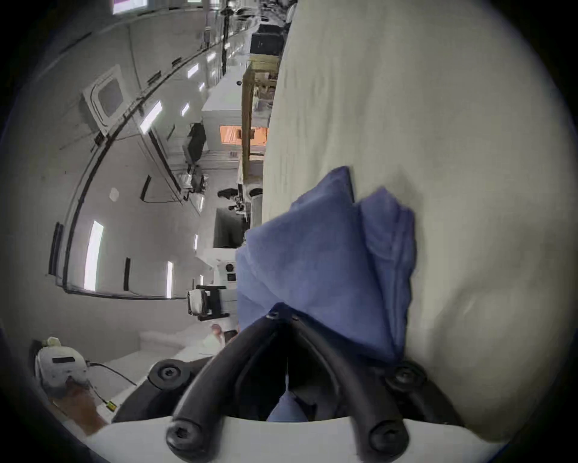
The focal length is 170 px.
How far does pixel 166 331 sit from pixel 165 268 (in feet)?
7.709

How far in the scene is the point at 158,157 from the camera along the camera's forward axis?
160.96 inches

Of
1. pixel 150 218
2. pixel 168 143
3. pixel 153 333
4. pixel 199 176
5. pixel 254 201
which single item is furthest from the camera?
pixel 199 176

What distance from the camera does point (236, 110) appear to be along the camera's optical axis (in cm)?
549.7

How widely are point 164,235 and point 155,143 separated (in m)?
3.509

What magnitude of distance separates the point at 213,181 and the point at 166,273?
4.764m

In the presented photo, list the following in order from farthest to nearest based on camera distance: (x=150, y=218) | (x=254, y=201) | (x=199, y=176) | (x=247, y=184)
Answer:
(x=199, y=176) > (x=150, y=218) > (x=247, y=184) > (x=254, y=201)

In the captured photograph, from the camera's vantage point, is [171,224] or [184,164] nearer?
[171,224]

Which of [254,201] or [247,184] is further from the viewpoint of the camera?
[247,184]

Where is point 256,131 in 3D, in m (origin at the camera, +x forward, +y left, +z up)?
(6.812, 1.473, 4.528)

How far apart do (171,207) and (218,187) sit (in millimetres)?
2464

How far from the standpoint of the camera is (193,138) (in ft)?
18.324

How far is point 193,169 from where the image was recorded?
6.831 m

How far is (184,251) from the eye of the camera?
6302mm

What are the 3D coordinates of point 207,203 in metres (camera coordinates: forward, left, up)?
(7.219, 3.747, 1.319)

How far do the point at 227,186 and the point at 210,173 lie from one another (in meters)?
1.262

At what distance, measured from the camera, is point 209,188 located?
756.0 cm

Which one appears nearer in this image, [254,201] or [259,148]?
[254,201]

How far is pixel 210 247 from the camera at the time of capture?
6.886 meters

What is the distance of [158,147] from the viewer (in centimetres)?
368.0

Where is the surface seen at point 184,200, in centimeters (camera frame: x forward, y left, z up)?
(661.9, 466.2, 141.2)

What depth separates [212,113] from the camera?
545.8cm

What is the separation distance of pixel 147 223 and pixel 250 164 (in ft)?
16.331
